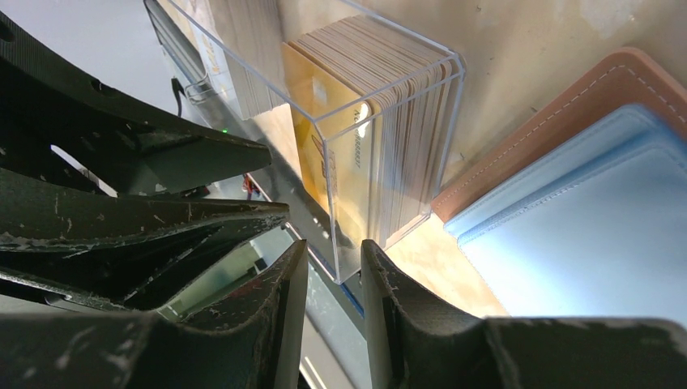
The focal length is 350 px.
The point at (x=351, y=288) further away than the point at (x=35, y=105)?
Yep
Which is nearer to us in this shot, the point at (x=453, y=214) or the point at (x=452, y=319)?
The point at (x=452, y=319)
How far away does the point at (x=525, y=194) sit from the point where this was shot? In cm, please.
11.8 centimetres
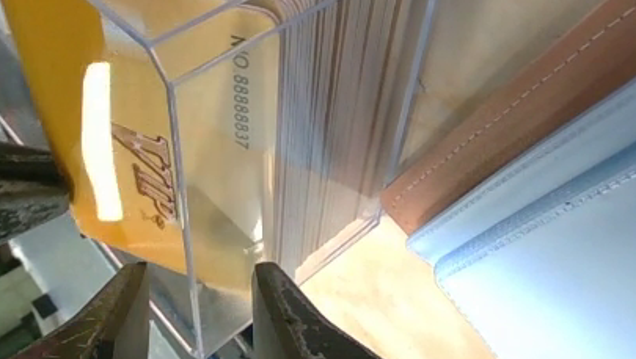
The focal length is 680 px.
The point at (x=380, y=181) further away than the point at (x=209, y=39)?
Yep
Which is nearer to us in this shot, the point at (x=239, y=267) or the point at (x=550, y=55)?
The point at (x=550, y=55)
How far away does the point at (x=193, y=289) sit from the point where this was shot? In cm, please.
14.4 centimetres
